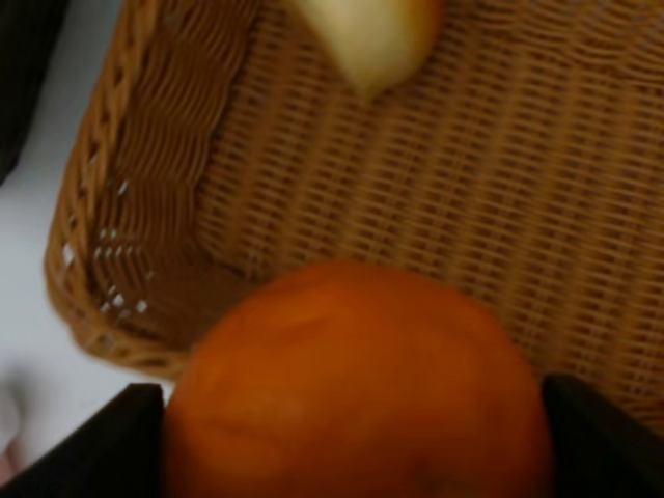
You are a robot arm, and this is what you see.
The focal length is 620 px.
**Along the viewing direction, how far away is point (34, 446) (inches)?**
Roughly 11.0 inches.

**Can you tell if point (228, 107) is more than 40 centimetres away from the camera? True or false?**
False.

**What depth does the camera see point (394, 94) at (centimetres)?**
Roughly 25.3 centimetres.

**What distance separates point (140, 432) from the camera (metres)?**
Roughly 0.108 metres.

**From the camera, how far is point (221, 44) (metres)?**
Roughly 0.243 metres.

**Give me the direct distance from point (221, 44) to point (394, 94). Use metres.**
Roughly 0.071 metres.

